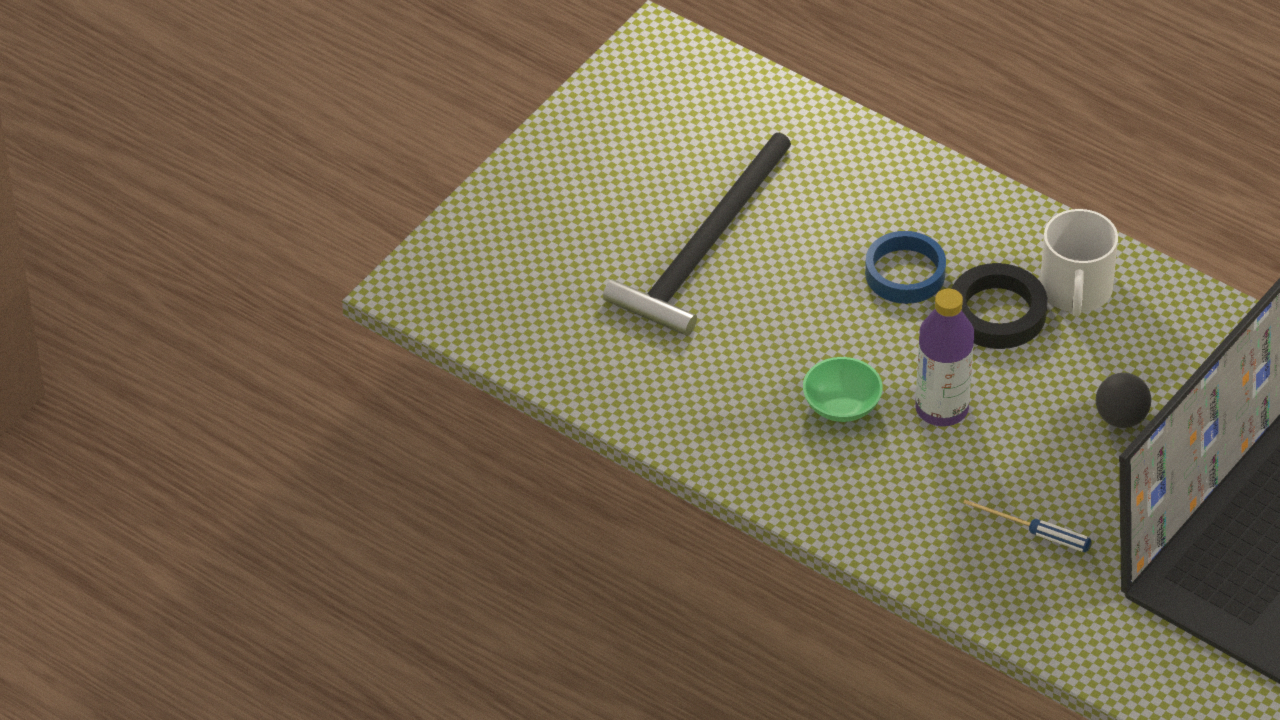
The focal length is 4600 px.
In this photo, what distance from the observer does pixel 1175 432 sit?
493.6cm

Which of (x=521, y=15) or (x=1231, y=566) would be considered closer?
(x=1231, y=566)

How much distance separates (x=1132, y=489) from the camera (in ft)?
16.081

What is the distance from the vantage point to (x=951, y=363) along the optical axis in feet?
16.734

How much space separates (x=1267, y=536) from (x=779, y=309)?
63.5cm

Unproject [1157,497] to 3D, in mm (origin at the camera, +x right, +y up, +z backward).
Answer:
(558, -148, -4967)

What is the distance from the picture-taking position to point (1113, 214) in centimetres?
625.8

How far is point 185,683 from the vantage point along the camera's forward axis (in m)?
5.737

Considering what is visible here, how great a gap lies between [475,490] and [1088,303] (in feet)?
3.308

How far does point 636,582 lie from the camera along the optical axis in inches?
229.88

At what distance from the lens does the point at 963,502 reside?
5.094m

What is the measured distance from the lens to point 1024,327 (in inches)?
206.54

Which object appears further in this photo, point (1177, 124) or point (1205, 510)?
point (1177, 124)

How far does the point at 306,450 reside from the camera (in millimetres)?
5989

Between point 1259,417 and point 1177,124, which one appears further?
point 1177,124

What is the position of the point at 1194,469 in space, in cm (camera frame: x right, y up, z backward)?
(60.5, -11.9, -502.1)

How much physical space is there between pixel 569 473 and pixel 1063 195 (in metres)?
0.831

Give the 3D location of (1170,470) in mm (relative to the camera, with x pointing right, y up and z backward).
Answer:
(573, -119, -4967)

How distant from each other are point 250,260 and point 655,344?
1.099m

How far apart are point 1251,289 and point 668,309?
1.195 meters

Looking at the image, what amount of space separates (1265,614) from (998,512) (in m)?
0.317
